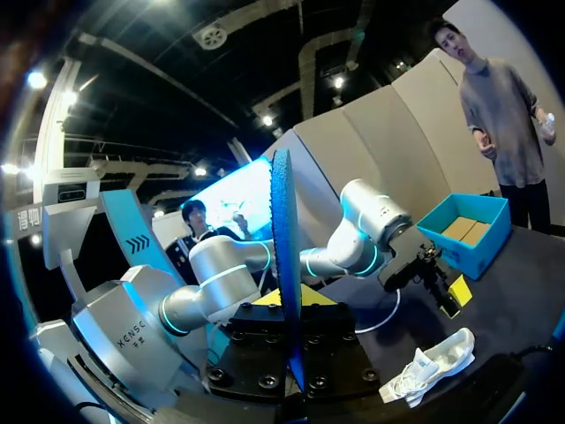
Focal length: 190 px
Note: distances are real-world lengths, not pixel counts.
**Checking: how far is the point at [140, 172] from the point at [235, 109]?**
3.32 meters

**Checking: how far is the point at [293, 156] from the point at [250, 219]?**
0.79 meters

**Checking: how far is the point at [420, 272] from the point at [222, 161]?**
6.44 meters

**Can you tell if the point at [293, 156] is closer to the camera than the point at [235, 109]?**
Yes

